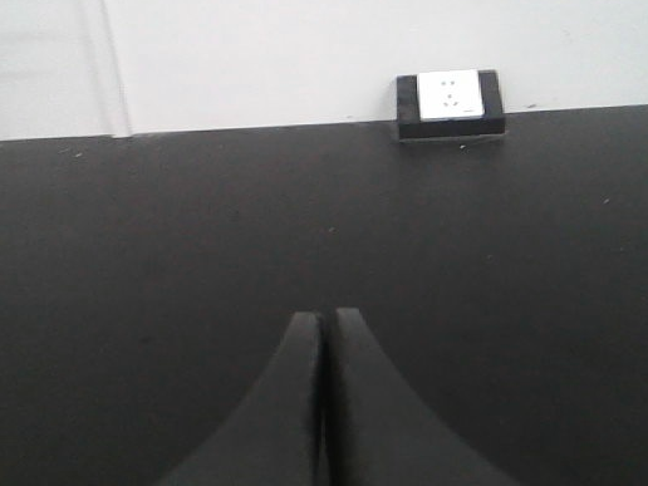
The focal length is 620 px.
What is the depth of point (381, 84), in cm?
92.6
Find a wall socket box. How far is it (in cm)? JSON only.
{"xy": [448, 96], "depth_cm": 86.7}
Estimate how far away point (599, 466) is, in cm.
36.5
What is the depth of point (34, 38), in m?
0.925
